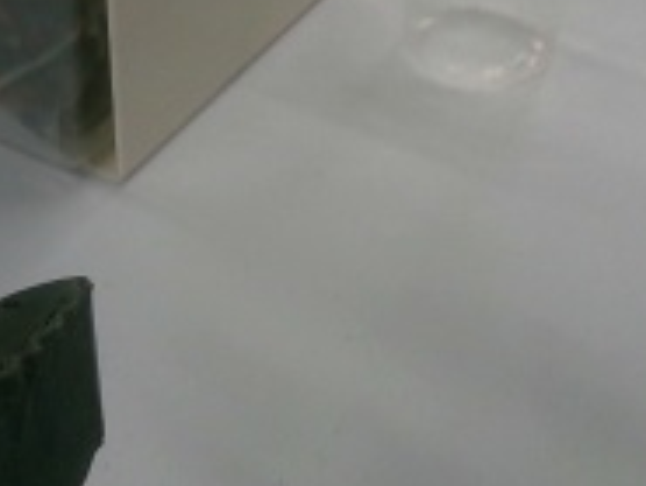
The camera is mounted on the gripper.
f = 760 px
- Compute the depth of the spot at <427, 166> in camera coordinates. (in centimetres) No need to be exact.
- Approximately 22cm.
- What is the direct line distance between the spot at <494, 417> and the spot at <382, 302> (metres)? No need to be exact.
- 0.04m
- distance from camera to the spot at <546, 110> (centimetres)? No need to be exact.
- Looks like 23cm.
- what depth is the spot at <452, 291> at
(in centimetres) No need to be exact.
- Estimated at 19cm.
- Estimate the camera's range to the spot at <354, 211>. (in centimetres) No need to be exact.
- About 20cm.
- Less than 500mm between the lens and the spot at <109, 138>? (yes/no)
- Yes.
